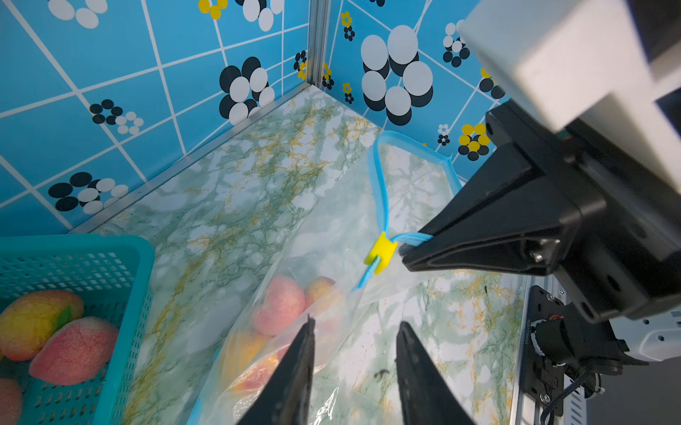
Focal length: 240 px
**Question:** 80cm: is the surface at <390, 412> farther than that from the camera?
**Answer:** No

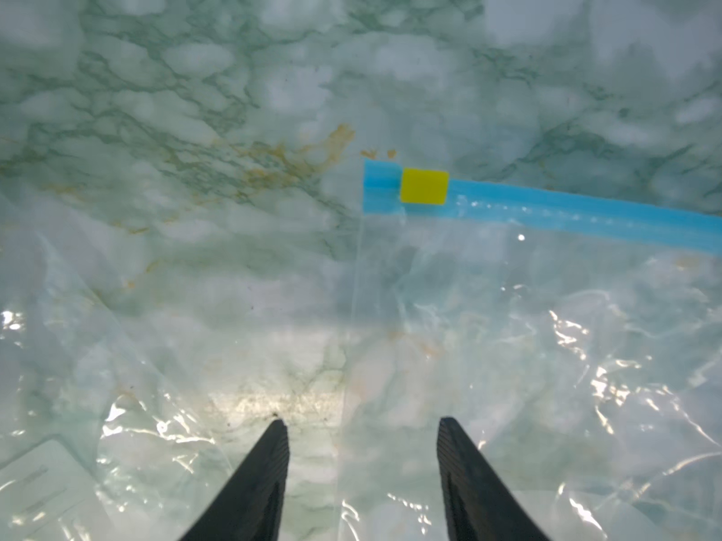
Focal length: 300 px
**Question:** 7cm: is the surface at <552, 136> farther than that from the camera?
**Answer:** Yes

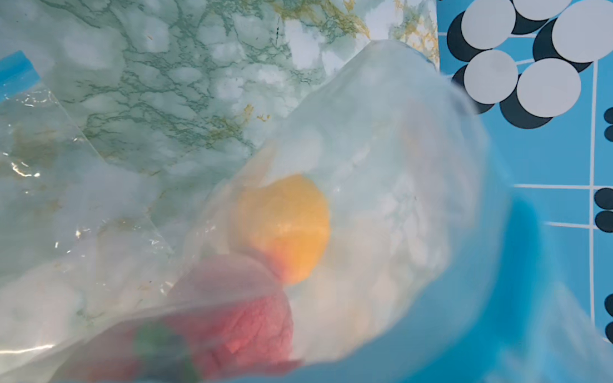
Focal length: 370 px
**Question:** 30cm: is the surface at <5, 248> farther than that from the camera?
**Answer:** No

